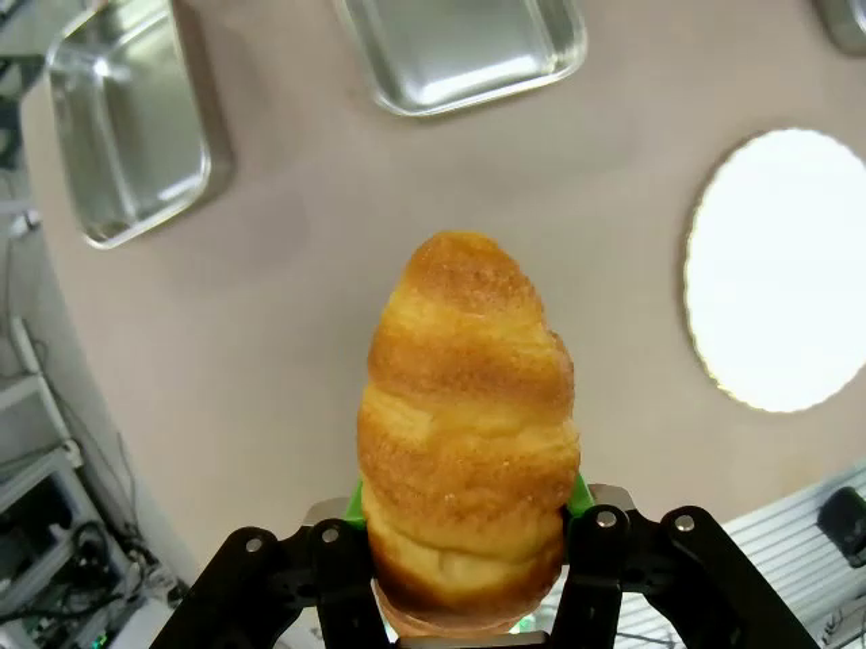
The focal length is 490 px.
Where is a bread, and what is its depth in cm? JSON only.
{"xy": [470, 456], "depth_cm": 9.4}
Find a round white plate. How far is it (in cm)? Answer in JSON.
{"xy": [777, 242], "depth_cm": 30.1}
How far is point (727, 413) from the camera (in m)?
0.347
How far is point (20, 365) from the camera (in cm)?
138.9
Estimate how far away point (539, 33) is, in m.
0.282
